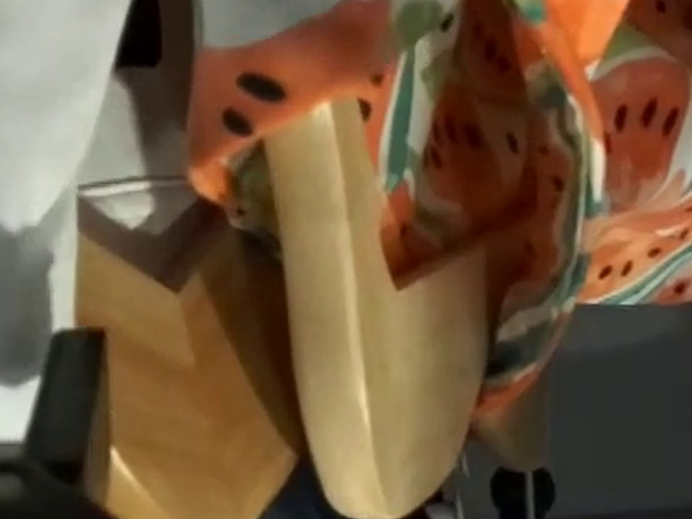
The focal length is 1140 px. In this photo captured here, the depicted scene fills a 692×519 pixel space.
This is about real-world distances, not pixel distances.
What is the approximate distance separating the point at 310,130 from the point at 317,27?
0.053 meters

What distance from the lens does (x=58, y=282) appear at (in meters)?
0.172

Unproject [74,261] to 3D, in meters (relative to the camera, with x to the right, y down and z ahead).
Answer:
(-0.043, 0.000, 0.176)

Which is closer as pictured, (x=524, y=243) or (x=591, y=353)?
(x=524, y=243)

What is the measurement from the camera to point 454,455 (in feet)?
0.848

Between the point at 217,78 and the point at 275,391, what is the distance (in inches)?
3.34

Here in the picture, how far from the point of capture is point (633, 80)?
30.5 cm

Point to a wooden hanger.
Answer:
(384,381)

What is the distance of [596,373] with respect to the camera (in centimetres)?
68.0

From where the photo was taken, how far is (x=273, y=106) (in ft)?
0.540

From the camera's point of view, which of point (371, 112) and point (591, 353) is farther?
point (591, 353)

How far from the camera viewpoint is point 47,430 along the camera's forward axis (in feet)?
0.411

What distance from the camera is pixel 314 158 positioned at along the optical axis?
0.214m

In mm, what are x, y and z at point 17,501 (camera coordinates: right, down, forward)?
(-32, 24, 110)

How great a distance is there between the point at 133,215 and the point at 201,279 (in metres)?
0.018

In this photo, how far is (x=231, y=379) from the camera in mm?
220

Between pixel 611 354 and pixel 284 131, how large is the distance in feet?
1.641
